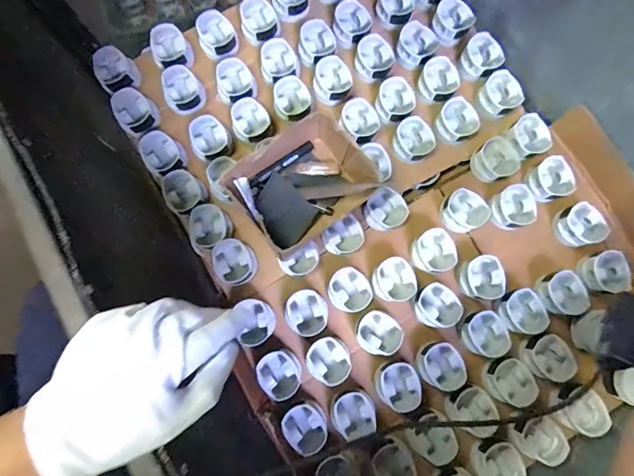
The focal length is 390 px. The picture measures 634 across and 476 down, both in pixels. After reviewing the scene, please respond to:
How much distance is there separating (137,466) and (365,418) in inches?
17.31

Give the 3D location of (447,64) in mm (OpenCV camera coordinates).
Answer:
(249, -332, 738)

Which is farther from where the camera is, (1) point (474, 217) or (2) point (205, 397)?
(1) point (474, 217)

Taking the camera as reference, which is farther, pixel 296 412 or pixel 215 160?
pixel 215 160

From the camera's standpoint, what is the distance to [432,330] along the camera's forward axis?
0.693m

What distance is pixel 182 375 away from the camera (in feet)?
0.899

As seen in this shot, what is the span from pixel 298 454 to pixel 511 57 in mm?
830

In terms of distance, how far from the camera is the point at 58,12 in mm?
630

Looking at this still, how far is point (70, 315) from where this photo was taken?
1.018 ft

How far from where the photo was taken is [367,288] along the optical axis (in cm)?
67.6

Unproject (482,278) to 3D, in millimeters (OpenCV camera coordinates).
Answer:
(296, 73, 691)

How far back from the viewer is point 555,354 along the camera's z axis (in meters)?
0.662

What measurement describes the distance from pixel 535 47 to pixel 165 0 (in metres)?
0.917

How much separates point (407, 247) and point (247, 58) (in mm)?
504

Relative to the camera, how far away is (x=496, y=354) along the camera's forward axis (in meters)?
0.664

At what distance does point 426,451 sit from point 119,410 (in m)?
0.538

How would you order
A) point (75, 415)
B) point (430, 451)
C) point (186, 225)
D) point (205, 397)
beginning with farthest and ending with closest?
point (186, 225), point (430, 451), point (205, 397), point (75, 415)

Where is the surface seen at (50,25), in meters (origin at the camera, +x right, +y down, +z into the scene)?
(-0.428, -0.340, 0.619)

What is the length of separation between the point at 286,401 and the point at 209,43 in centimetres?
68.9

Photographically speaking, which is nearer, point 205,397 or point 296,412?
point 205,397

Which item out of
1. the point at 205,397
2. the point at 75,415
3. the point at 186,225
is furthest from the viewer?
the point at 186,225

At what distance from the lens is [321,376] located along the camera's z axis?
2.137ft

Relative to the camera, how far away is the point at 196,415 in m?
0.280
